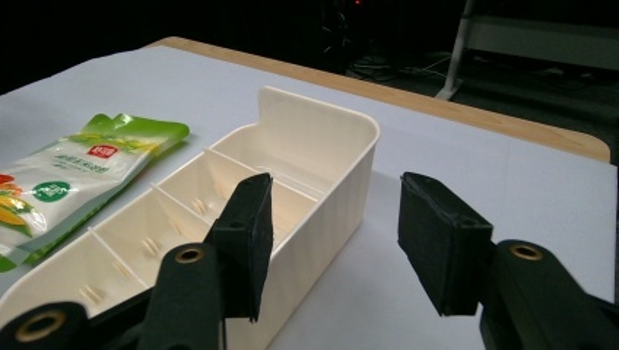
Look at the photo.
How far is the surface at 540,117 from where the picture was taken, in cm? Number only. 147.8
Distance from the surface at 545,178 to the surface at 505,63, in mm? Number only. 1879
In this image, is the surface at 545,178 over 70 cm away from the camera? No
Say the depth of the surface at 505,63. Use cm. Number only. 181.4
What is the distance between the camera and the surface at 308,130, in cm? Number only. 26.8
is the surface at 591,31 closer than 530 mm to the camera No
